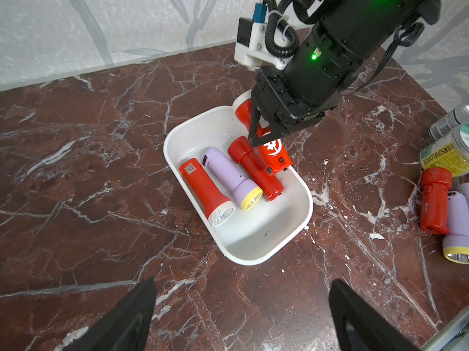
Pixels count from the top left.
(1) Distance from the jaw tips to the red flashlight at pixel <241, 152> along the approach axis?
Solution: 28.0 cm ahead.
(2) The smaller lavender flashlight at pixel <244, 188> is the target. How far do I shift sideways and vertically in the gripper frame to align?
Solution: You'd move 0.4 cm right and 7.7 cm down.
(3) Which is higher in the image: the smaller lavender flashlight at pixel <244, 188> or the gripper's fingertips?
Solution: The smaller lavender flashlight at pixel <244, 188> is higher in the image.
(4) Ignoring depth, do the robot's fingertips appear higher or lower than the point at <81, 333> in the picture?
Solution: In the picture, the robot's fingertips appear higher than the point at <81, 333>.
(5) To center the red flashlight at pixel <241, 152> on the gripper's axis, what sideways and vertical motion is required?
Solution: Go 0.1 cm right and 3.9 cm down.
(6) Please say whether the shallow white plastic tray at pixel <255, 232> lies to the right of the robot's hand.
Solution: Yes.
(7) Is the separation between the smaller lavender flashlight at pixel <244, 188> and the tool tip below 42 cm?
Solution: Yes.
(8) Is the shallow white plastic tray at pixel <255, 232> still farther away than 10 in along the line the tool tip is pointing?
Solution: No.
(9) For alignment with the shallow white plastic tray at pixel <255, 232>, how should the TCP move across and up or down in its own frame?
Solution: Shift 2.5 cm right and 14.8 cm down.
